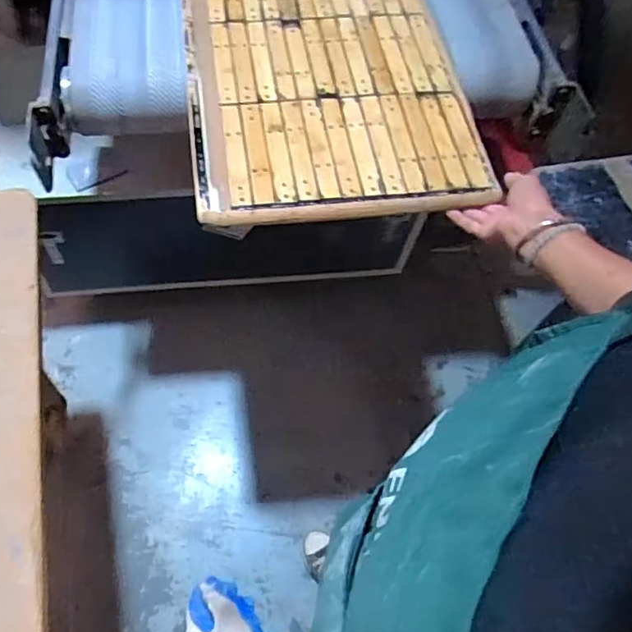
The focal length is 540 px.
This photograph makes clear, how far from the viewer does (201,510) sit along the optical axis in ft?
4.57

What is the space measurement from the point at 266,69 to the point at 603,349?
70.6 cm

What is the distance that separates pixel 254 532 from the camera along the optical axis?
54.24 inches

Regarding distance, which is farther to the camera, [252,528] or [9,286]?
[252,528]

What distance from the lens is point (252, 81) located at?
2.668 ft

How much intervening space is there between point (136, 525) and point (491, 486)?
1.28 meters

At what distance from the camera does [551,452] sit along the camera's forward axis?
25.8 cm

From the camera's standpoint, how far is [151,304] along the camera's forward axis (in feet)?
5.27

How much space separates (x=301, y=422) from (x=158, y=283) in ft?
1.98

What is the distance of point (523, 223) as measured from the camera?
66.2 centimetres

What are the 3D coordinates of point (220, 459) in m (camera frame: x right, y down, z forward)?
(-0.266, 0.394, 1.458)

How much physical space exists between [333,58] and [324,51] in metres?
0.03

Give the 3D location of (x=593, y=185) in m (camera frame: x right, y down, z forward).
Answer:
(0.407, -0.193, 0.872)

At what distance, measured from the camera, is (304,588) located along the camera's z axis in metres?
1.32

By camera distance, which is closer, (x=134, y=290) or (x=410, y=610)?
(x=410, y=610)

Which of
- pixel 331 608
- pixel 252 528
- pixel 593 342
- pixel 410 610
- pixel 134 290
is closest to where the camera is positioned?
pixel 410 610

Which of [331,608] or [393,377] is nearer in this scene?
[331,608]

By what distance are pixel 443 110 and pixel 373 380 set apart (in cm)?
99.1

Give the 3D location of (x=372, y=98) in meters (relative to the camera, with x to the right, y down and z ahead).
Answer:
(0.078, -0.318, 0.824)

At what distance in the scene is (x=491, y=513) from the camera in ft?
0.84

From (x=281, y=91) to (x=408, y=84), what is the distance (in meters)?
0.19

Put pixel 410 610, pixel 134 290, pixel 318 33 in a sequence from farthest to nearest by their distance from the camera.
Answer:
1. pixel 134 290
2. pixel 318 33
3. pixel 410 610

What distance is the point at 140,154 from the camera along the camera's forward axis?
115.3cm
